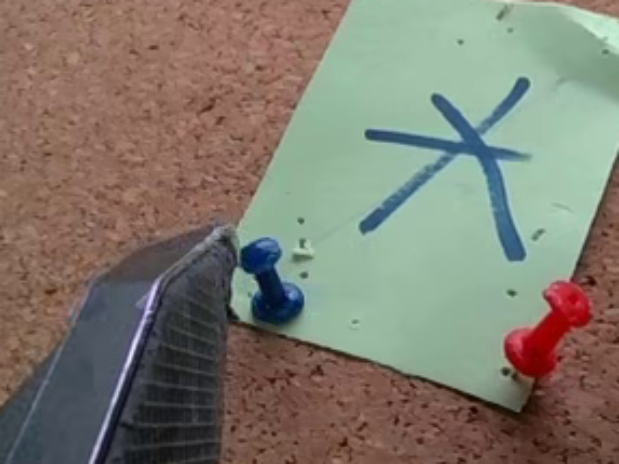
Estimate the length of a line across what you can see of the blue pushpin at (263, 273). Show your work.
Physical span ~ 1.3 cm
Opposite edges: (249, 242), (286, 322)
Span in pixels = sqrt((286 - 249)**2 + (322 - 242)**2) = 88 px
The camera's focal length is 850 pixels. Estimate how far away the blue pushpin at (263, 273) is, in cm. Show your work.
Distance from the camera = focal length * physical span / span in pixels = 850 * 1.3 / 88 = 12.6 cm
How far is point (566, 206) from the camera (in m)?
0.13
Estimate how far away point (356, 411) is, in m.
0.11
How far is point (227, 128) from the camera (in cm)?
15.1
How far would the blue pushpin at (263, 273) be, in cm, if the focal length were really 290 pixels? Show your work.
Distance from the camera = focal length * physical span / span in pixels = 290 * 1.3 / 88 = 4.3 cm
